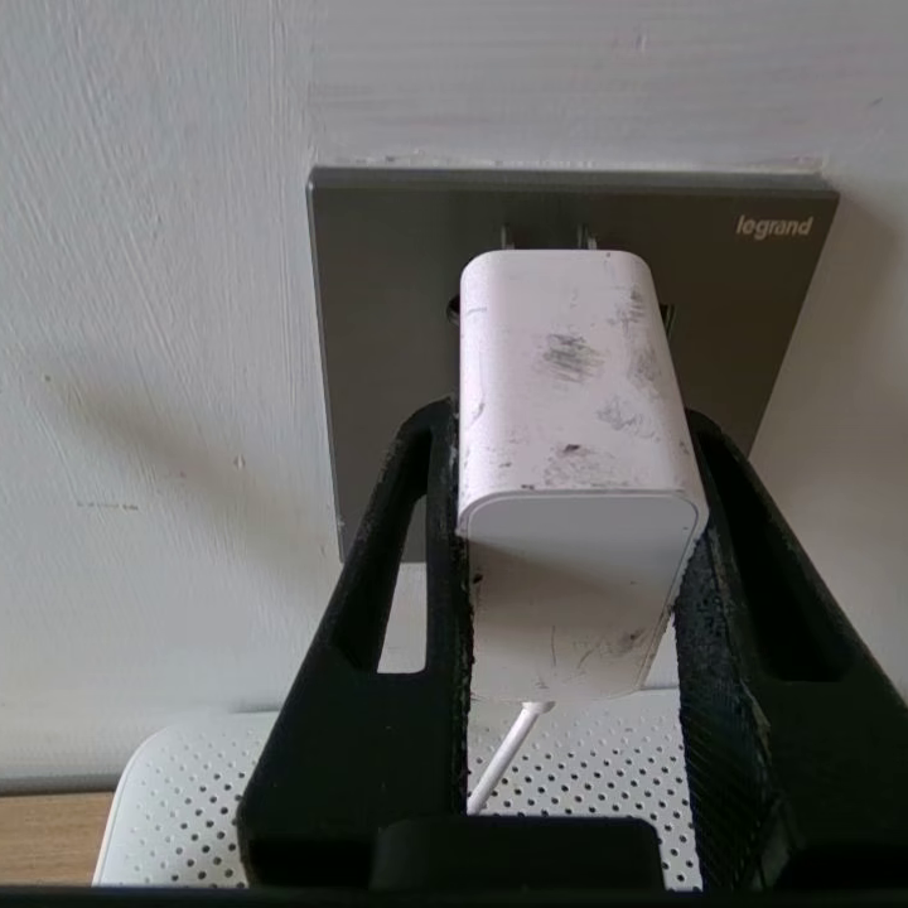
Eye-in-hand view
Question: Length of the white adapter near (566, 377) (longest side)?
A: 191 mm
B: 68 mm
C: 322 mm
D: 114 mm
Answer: B: 68 mm

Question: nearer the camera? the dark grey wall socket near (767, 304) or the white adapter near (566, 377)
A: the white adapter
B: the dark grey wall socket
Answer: A: the white adapter

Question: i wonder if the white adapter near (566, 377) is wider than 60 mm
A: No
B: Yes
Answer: A: No

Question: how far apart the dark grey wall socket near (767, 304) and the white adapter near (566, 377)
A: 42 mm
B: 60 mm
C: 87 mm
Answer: B: 60 mm

